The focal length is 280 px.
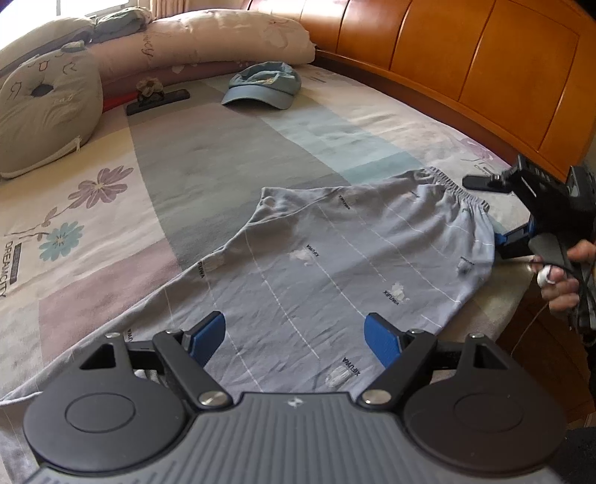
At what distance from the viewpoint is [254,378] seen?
0.19m

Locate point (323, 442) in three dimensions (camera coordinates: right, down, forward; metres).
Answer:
(0.006, 0.038, 0.046)

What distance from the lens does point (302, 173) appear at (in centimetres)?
36.8

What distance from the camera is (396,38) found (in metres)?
0.63

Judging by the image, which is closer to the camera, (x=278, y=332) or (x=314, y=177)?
(x=278, y=332)

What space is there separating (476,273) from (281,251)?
0.23 metres

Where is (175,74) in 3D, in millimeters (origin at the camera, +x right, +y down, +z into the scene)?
(-346, -511, 628)

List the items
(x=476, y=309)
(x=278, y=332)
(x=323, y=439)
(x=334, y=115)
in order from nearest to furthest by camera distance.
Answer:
(x=323, y=439) < (x=278, y=332) < (x=476, y=309) < (x=334, y=115)

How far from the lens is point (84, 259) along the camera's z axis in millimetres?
242

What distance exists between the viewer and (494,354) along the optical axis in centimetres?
7.3

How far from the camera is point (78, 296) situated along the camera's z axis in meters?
0.21

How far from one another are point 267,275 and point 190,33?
76.2 centimetres

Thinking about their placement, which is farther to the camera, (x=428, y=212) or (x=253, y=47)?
(x=253, y=47)

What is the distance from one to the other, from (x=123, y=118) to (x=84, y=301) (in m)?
0.48

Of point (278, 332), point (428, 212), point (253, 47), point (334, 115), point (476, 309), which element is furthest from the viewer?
point (253, 47)

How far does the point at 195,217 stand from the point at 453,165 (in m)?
0.46

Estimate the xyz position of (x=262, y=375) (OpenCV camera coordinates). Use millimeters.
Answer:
(-24, 91, 189)

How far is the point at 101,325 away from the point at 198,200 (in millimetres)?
182

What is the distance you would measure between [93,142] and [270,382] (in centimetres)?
54.5

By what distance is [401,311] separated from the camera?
239 mm

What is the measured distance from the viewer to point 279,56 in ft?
2.43

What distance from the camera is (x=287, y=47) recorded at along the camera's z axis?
732mm

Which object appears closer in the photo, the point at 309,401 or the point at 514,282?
the point at 309,401
